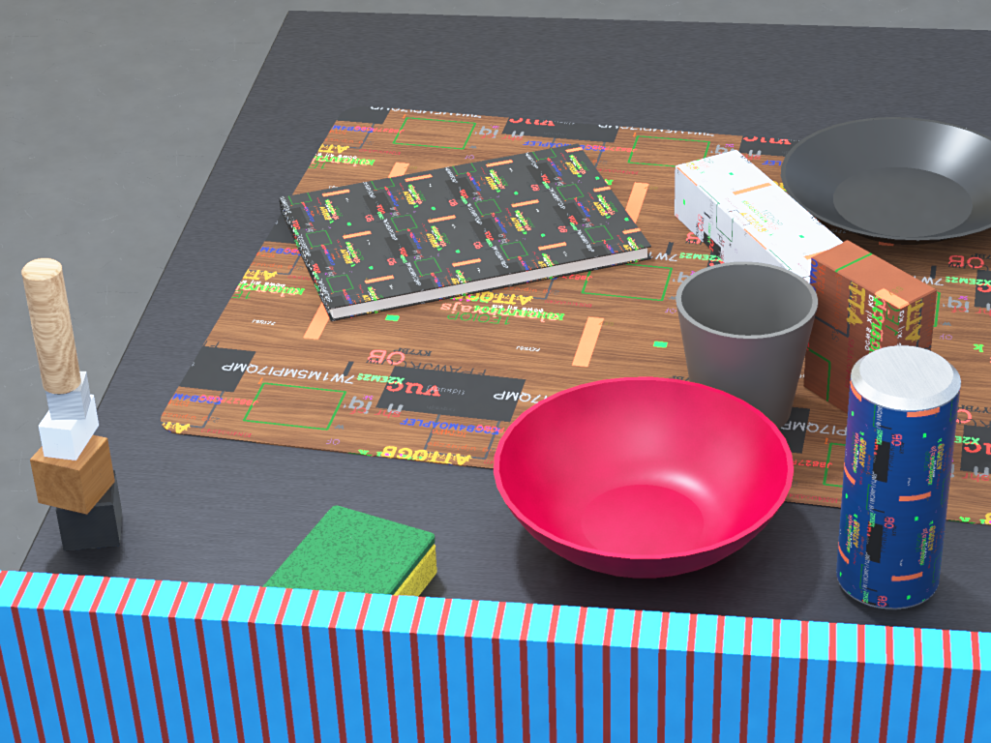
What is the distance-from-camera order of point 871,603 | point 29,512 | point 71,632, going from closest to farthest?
point 71,632, point 871,603, point 29,512

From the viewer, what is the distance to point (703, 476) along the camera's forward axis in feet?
3.934

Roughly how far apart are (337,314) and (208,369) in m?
0.091

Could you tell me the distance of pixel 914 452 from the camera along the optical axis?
1055mm

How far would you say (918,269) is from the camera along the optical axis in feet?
4.532

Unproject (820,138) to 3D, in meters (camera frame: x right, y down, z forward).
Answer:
(0.221, -0.159, 1.481)

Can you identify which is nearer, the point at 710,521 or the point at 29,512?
the point at 710,521

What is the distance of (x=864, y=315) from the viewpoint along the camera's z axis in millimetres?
1209

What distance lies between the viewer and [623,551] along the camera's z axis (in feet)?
3.790

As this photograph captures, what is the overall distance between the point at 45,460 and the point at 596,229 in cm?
42.9

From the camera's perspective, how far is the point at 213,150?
293.4cm

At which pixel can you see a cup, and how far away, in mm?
(747, 312), 1263 mm

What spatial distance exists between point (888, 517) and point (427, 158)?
551 millimetres

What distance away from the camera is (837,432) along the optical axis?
1242 mm

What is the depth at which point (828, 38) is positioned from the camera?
1655 mm

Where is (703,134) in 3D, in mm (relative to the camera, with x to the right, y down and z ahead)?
(147, -167, 1535)

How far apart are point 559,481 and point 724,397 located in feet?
0.335

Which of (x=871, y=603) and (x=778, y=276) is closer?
(x=871, y=603)
